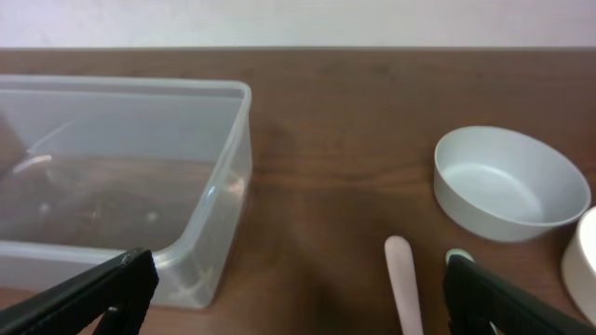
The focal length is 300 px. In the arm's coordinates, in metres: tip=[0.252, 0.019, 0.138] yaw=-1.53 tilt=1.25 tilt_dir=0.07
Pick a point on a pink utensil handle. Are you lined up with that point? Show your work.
Pink utensil handle: at (403, 278)
Where the gripper would land if it went straight down: below the image
Offset right in the image: about 0.076 m
Offset up in the image: about 0.071 m
Image right, in the arm's axes = (cos(yaw), sin(yaw)) = (cos(-1.53), sin(-1.53)) = (0.041, -0.999)
Image up, in the arm's axes = (-sin(yaw), cos(yaw)) = (0.999, 0.041)
Move = offset right * image right + offset up * image up = 0.076 * (0.041, -0.999) + 0.071 * (0.999, 0.041) = (0.074, -0.073) m
New position = tip + move = (0.252, 0.019) + (0.074, -0.073) = (0.326, -0.054) m
Length of the move = sqrt(0.074^2 + (-0.073)^2) = 0.104 m
Lined up (within 0.02 m)? 0.104 >= 0.02, so no
